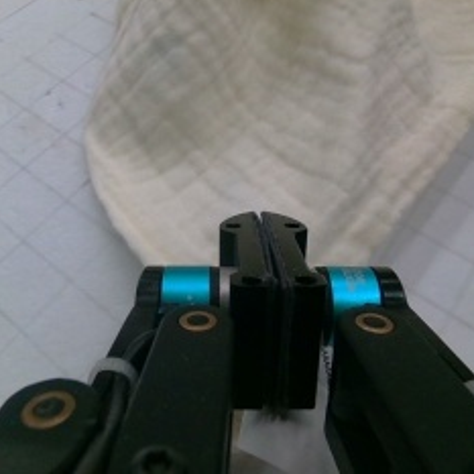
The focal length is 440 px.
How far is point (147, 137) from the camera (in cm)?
15.5
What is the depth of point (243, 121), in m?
0.157
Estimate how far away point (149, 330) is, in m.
0.078
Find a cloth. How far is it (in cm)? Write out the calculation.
Pixel: (291, 96)
Edges: (88, 125), (468, 125)
Size in pixels = 468 − 88 = 380 px
Real size ≈ 13.9 cm
Depth = focal length × real size / size in pixels = 440 × 13.9 / 380 = 16.1 cm
